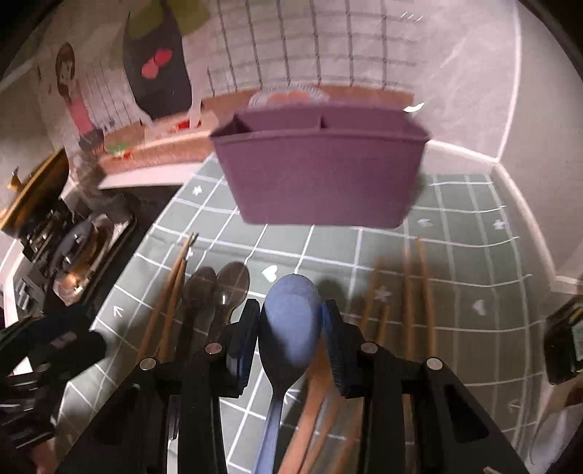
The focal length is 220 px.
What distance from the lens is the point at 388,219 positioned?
20.9 centimetres

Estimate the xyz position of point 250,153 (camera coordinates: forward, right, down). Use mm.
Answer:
(172, -33, -78)

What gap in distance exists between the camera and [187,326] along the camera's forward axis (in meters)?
0.176

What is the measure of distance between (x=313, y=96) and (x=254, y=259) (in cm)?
22.0

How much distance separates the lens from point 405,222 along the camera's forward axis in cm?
22.1

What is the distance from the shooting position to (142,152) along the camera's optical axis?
0.388m

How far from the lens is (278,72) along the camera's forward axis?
0.745ft

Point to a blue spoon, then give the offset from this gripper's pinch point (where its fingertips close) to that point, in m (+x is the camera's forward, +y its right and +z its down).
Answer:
(288, 328), offset (-0.035, -0.002, -0.001)

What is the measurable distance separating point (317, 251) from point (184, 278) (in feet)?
0.448

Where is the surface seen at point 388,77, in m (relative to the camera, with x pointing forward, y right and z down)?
(0.191, 0.117, -0.204)

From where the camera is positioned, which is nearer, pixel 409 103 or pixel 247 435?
pixel 247 435

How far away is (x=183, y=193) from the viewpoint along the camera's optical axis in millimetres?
288

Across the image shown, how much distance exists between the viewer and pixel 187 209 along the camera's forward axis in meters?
0.273

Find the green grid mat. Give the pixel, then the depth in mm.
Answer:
(474, 255), 175 mm

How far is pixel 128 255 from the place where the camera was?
0.782 ft

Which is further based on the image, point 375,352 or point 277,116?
point 277,116

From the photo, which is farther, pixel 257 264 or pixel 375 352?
pixel 257 264

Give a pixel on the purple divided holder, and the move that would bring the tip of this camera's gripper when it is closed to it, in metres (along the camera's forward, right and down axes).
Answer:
(321, 179), offset (0.055, 0.025, -0.095)

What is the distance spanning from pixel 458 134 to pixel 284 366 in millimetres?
325

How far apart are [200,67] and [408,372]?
0.396 m
